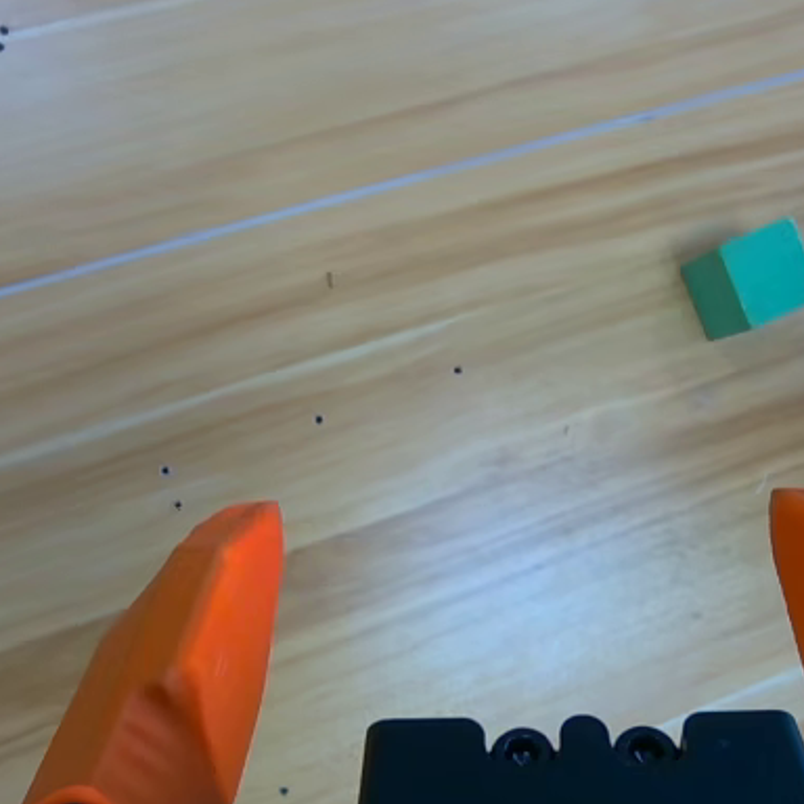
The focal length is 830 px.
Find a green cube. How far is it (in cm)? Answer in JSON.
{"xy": [752, 281], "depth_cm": 36.4}
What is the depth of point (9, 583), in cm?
34.5
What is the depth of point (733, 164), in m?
0.405
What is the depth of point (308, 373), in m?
0.367
